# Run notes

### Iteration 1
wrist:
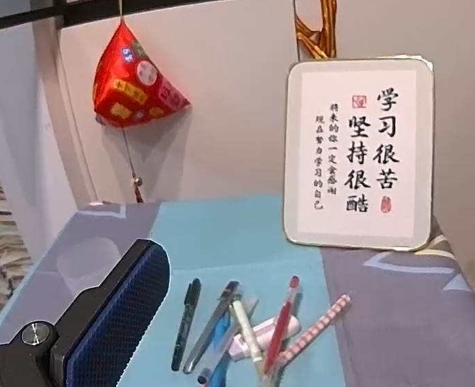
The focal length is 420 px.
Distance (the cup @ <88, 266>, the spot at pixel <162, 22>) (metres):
0.524
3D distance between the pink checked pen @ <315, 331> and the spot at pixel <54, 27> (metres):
0.809

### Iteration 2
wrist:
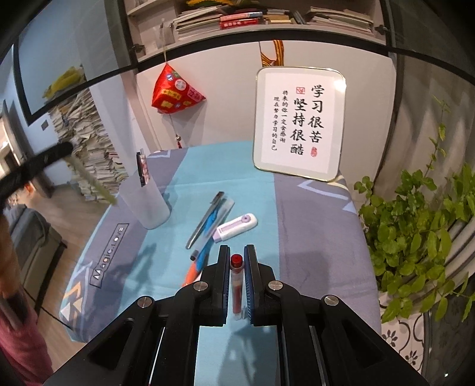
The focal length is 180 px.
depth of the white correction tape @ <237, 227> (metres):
0.294
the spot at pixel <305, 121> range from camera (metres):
0.328
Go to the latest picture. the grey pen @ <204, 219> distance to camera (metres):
0.320
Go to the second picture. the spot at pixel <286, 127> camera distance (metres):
0.351
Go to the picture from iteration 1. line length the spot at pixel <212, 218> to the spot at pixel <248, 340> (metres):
0.284
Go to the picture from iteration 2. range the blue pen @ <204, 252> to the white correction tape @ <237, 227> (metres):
0.067
